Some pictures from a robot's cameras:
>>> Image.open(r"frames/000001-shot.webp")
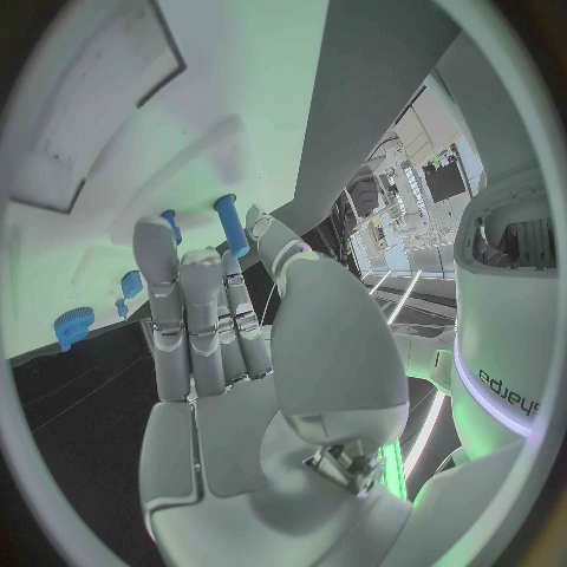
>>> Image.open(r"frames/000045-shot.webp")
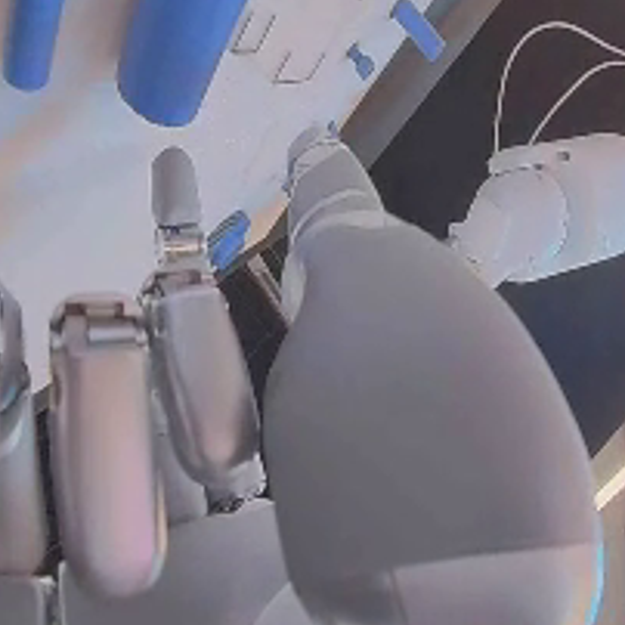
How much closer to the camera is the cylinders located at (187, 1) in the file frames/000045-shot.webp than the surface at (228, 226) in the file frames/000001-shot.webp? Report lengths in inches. 1.0 inches
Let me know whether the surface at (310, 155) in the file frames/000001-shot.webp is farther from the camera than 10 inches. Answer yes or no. no
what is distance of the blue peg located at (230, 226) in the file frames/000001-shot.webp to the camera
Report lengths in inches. about 5.0 inches
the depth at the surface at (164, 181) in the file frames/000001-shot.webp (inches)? about 2.9 inches
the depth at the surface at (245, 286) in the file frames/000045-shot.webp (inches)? about 44.4 inches
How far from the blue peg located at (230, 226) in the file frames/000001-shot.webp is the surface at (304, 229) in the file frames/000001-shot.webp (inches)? about 18.5 inches
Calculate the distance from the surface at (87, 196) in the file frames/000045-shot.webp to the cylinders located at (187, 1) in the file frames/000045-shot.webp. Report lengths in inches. about 4.1 inches
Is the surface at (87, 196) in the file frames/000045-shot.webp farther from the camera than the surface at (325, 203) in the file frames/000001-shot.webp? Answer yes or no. no
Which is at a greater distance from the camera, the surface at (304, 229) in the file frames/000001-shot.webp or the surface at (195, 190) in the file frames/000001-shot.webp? the surface at (304, 229) in the file frames/000001-shot.webp
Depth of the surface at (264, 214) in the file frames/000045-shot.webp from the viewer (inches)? about 17.9 inches
